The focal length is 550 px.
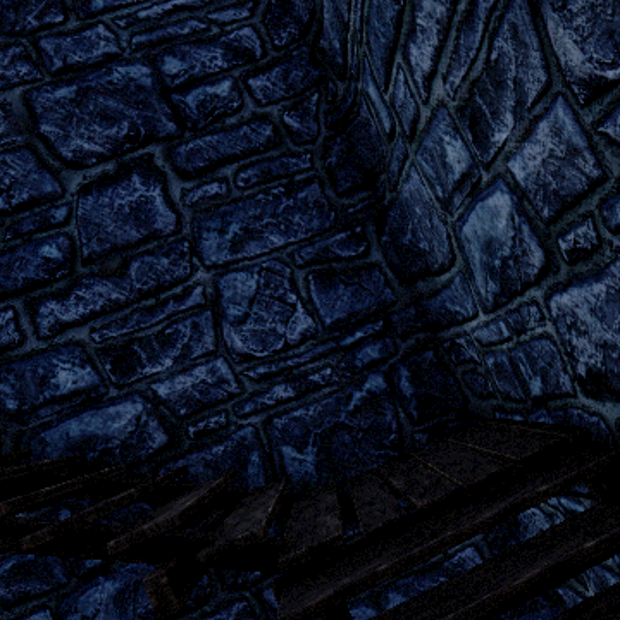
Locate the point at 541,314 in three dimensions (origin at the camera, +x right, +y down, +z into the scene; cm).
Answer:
(122, 2, 274)

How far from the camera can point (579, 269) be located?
2219mm

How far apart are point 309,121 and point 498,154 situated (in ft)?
9.56

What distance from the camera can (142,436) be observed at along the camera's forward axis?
4.77m

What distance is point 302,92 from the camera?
17.1 ft

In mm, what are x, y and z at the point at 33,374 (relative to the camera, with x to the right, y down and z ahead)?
(-2190, 544, 4888)

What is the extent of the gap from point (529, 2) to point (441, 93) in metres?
1.04

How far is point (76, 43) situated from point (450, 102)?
3.87 metres

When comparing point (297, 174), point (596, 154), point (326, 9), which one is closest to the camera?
point (596, 154)

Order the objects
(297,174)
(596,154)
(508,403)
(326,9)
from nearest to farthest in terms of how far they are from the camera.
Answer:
1. (596,154)
2. (508,403)
3. (326,9)
4. (297,174)

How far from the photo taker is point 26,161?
204 inches

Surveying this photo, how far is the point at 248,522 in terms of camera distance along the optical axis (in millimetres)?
2963

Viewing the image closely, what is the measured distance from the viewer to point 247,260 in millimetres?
4995

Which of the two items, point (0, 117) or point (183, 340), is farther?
point (0, 117)

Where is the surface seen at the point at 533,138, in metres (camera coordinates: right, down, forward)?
(0.94, -0.72, 2.22)

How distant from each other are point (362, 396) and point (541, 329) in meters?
2.21

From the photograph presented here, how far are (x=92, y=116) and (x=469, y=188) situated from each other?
11.9ft

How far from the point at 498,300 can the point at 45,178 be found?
157 inches

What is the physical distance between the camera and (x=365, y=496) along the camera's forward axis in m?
3.47

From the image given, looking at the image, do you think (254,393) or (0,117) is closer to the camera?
(254,393)

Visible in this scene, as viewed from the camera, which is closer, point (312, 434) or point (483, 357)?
point (483, 357)

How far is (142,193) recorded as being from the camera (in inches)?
201

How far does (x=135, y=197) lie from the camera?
5.11 m
